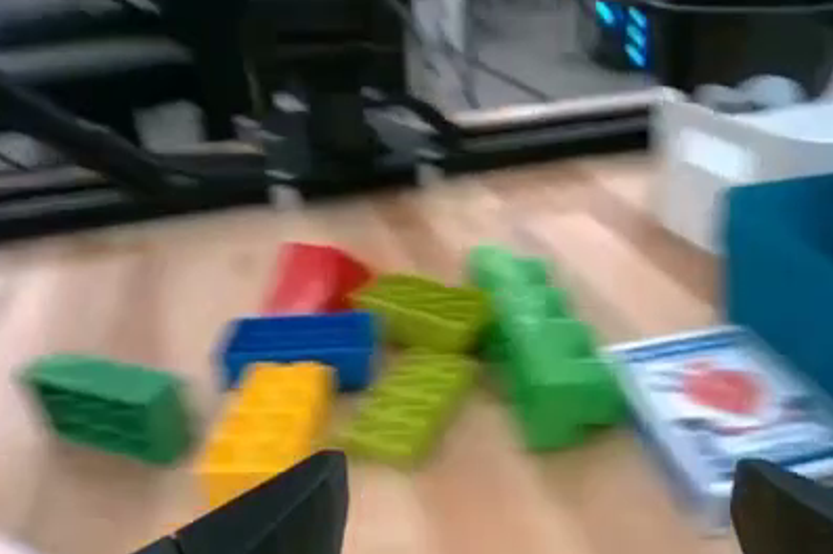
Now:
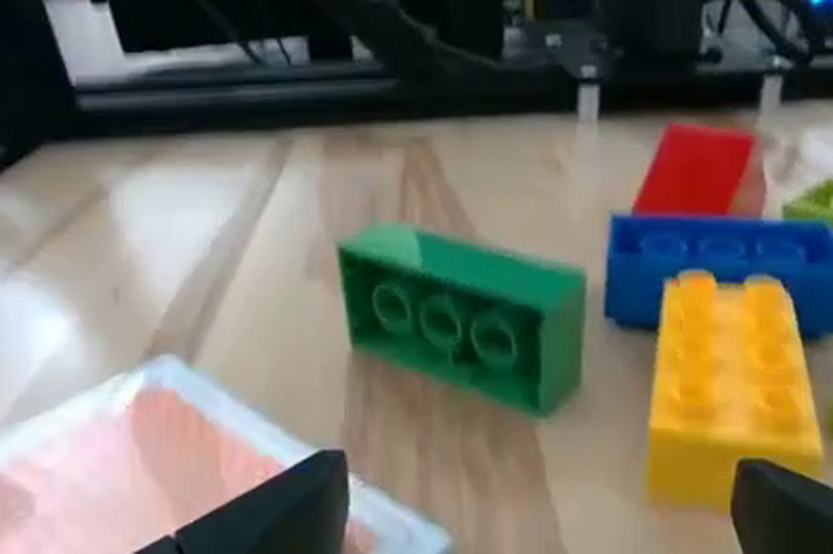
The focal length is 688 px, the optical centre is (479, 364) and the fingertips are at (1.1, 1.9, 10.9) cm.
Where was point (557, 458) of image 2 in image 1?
[165, 493]
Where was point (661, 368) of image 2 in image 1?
[219, 431]
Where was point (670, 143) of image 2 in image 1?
[284, 258]
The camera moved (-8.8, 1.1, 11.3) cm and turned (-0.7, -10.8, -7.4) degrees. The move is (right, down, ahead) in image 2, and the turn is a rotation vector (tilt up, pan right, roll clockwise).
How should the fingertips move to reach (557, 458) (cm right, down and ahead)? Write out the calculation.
Same point in image 1: (165, 493)
Lens distortion: small
Corrected for the turn = (165, 493) rotated by (0.7, 10.8, 7.4) degrees = (299, 446)
Disparity in x = 299 − 557 = -258 px
Pixels from centre = 299 − 479 = -180 px
Depth = (focal length × move right − pixels from centre × move ahead) / disparity = (688 × (-8.8) − (-180) × 11.3) / (-258) = (-6054.4 − (-2034)) / (-258) = -4020.4 / (-258) = 15.6 cm
Right of the camera = (x − centre x) × depth / focal length = (557 − 479) × 15.6 / 688 = 1.8 cm
Down from the camera = (y − centre y) × depth / focal length = (458 − 364) × 15.6 / 688 = 2.1 cm
From the fingertips = (right, down, depth) − fingertips = (1.8, 2.1, 15.6) − (1.1, 1.9, 10.9) = (0.7, 0.2, 4.7) cm
Between the fingers? no
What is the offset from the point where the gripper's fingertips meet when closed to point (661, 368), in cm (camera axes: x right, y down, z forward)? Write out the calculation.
Same point in image 1: (219, 431)
Lens distortion: small
Corrected for the turn = (219, 431) rotated by (0.7, 10.8, 7.4) degrees = (353, 395)
Disparity in x = 353 − 661 = -308 px
Pixels from centre = 353 − 479 = -126 px
Depth = (focal length × move right − pixels from centre × move ahead) / disparity = (688 × (-8.8) − (-126) × 11.3) / (-308) = (-6054.4 − (-1423.8)) / (-308) = -4630.6 / (-308) = 15.0 cm
Right of the camera = (x − centre x) × depth / focal length = (661 − 479) × 15.0 / 688 = 4.0 cm
Down from the camera = (y − centre y) × depth / focal length = (368 − 364) × 15.0 / 688 = 0.1 cm
From the fingertips = (right, down, depth) − fingertips = (4.0, 0.1, 15.0) − (1.1, 1.9, 10.9) = (2.9, -1.8, 4.1) cm
Between the fingers? no
